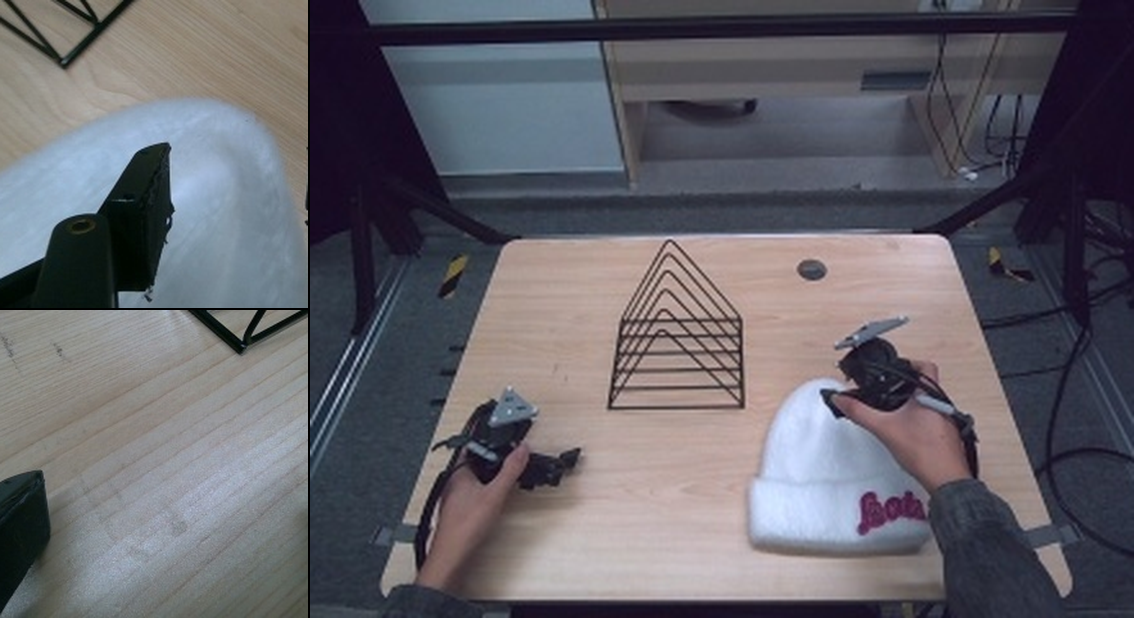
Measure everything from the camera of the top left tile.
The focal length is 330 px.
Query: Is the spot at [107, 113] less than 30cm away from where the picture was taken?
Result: yes
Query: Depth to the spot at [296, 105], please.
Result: 18.3cm
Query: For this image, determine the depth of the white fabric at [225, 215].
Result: 17.1cm
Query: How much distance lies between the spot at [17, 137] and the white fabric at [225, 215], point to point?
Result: 12.3cm
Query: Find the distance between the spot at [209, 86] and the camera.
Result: 19.3cm
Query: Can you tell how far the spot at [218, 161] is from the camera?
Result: 17.9cm
